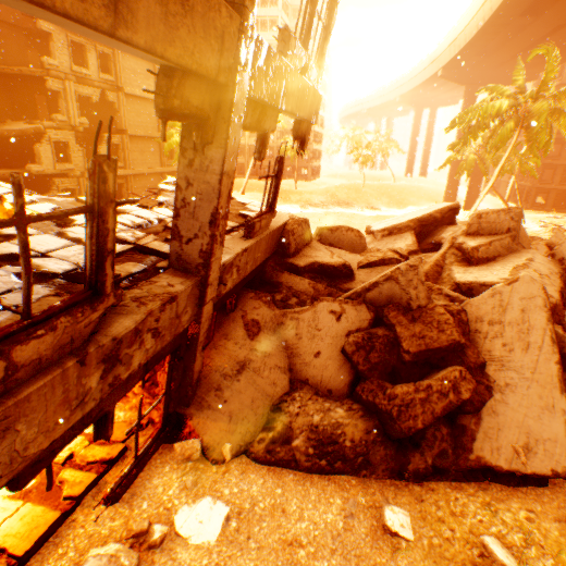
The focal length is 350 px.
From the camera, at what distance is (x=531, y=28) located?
1061 inches

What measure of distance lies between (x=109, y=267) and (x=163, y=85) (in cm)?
167

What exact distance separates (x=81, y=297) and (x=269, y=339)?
4.27 m

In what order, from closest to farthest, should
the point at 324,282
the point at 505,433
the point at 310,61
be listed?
the point at 505,433
the point at 310,61
the point at 324,282

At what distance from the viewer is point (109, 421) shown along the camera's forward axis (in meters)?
3.87

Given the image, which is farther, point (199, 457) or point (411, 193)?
point (411, 193)

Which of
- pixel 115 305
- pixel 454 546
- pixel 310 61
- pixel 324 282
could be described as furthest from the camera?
pixel 324 282

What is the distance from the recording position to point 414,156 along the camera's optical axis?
66783 mm

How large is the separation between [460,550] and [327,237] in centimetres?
757

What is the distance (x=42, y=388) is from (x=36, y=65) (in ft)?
138

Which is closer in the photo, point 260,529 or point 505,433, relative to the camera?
point 260,529

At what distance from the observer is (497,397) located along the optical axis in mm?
5529

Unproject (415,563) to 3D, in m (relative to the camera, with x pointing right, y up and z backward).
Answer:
(1.63, -3.43, -4.27)

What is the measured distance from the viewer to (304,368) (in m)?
6.46

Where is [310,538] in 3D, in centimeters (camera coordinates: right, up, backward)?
(36, -319, -443)

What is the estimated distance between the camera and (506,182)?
55676mm

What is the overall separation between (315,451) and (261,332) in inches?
97.4

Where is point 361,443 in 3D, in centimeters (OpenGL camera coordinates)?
(117, -235, -512)

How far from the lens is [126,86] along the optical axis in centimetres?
2847

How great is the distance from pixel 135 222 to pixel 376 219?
146ft

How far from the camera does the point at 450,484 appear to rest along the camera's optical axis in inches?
205

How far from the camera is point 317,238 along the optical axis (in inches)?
401
